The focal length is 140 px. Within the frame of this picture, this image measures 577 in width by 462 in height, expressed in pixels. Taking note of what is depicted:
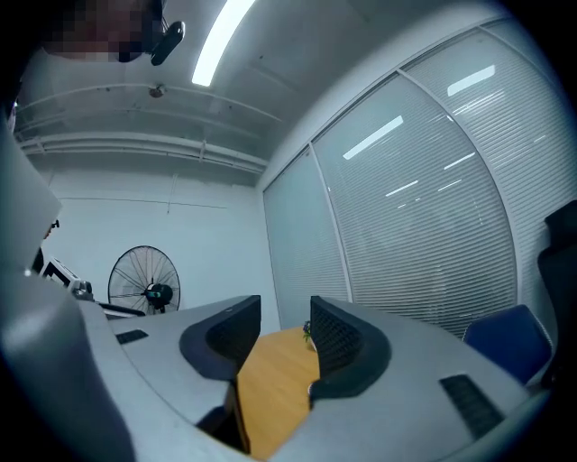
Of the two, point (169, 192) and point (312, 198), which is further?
point (169, 192)

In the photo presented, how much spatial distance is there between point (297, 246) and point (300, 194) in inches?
22.47

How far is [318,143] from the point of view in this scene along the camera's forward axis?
1.266m

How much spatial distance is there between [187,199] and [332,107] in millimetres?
2158

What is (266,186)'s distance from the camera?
2.072 metres

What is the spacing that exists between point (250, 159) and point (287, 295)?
1.992 m

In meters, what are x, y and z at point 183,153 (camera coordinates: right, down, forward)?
(-1.422, -1.009, 1.446)

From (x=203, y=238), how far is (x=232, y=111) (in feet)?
7.059

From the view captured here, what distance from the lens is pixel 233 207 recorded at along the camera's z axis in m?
2.066

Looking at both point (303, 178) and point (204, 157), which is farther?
point (204, 157)

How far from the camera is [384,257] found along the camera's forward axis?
770 mm

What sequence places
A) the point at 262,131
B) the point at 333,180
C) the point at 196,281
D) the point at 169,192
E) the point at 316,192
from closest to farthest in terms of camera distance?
the point at 333,180
the point at 316,192
the point at 196,281
the point at 169,192
the point at 262,131

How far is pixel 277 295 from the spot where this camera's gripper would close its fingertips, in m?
1.860

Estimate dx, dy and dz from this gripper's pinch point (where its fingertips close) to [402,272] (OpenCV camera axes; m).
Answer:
(0.706, 0.216, 0.561)

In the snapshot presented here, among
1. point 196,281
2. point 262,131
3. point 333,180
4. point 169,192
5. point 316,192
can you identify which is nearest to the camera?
point 333,180

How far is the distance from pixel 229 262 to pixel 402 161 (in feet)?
6.733

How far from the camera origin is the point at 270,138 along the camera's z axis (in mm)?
2079

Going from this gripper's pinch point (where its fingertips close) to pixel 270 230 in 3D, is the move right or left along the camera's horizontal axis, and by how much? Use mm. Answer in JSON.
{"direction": "left", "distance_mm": 239}

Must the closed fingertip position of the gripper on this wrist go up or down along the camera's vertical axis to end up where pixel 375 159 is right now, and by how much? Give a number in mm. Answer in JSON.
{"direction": "up", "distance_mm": 549}

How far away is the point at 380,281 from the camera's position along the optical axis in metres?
0.775

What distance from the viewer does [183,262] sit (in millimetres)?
1411

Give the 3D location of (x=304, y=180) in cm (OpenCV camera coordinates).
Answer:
(17.5, -51.1, 142.6)

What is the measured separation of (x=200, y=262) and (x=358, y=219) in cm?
179.5

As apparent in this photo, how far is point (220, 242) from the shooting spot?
5.754ft

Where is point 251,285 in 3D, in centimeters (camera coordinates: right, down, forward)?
(-50.4, 78.4, 173.9)

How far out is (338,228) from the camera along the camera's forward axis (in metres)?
1.069

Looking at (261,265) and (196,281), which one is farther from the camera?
(261,265)
